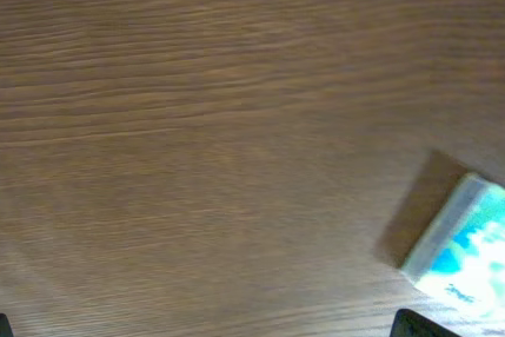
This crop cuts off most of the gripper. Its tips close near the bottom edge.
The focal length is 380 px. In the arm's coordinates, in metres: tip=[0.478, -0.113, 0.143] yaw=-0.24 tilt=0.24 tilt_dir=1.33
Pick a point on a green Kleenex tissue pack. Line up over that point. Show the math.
Green Kleenex tissue pack: at (490, 232)
Going straight down, the gripper lands at: (204, 200)
Gap right in the picture ≈ 0.163 m
Gap up in the picture ≈ -0.011 m
Picture right, in the arm's axes = (cos(yaw), sin(yaw)) = (cos(-0.24), sin(-0.24)) = (0.971, -0.238)
Picture up, in the arm's axes = (-sin(yaw), cos(yaw)) = (0.238, 0.971)
Move = gap right × picture right + gap up × picture up = 0.163 × (0.971, -0.238) + (-0.011) × (0.238, 0.971) = (0.156, -0.049) m
Target = tip + move = (0.478, -0.113) + (0.156, -0.049) = (0.634, -0.162) m
Length of the move = √(0.156² + (-0.049)²) = 0.164 m
Already lined up (within 0.02 m)? 0.164 ≥ 0.02, so no
